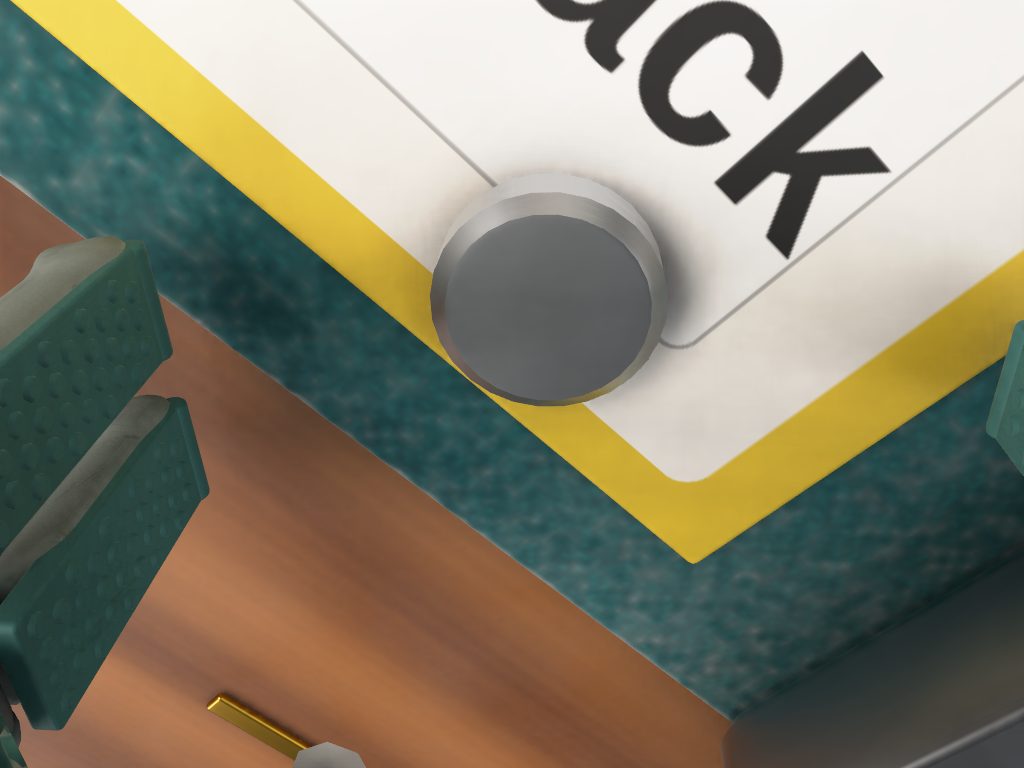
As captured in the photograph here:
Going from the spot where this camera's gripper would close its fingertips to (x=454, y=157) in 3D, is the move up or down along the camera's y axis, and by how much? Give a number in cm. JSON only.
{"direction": "up", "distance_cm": 3.0}

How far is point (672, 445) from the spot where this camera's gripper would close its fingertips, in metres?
0.027

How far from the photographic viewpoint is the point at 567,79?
120mm

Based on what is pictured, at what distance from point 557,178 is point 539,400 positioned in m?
0.033

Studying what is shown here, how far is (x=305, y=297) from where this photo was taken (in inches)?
5.59

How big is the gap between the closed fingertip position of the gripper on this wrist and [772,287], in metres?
0.032

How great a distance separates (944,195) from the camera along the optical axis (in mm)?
125

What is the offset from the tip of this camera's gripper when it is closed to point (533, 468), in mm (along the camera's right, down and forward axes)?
(-6, 16, 24)

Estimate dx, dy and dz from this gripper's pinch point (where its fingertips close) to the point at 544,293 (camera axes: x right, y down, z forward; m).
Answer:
(-0.005, -0.011, -0.007)

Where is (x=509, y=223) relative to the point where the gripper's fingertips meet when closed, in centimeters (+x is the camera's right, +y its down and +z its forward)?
(-1.0, -2.0, -1.2)

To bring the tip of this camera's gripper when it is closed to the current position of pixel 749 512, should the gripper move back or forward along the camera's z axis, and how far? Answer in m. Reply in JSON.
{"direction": "forward", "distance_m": 0.023}

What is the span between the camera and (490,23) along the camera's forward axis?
0.117 m

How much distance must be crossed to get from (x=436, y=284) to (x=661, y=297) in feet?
0.104

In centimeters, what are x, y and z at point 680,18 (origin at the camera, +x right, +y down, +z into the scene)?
(2.2, -4.7, 11.5)

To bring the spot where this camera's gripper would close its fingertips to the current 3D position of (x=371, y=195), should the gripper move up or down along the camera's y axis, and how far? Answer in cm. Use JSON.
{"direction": "up", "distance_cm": 2.6}

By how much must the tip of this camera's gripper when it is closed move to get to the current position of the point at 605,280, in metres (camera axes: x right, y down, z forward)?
(0.003, -0.013, -0.009)

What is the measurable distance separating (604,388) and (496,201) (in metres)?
0.032

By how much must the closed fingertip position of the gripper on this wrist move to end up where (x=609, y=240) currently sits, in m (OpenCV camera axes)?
(0.004, -0.018, -0.012)

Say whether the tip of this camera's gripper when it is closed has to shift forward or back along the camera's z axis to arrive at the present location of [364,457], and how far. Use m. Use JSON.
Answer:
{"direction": "forward", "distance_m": 0.031}

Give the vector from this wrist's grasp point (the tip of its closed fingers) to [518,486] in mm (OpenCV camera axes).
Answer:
(-8, 20, 27)
